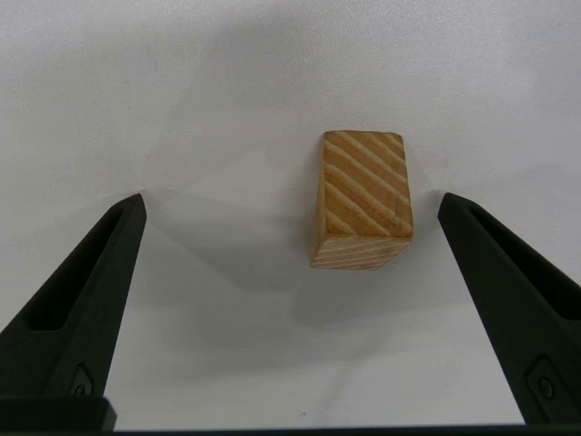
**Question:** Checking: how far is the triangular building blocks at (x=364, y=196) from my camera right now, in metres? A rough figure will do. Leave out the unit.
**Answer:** 0.11

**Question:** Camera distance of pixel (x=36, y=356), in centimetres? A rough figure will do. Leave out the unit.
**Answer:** 7

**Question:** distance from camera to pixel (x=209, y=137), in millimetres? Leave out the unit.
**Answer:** 121

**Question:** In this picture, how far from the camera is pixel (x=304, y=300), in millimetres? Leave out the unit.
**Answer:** 145

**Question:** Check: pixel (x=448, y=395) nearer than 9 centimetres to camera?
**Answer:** No.

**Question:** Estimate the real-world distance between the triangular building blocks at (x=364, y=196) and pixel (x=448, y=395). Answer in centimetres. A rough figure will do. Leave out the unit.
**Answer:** 11

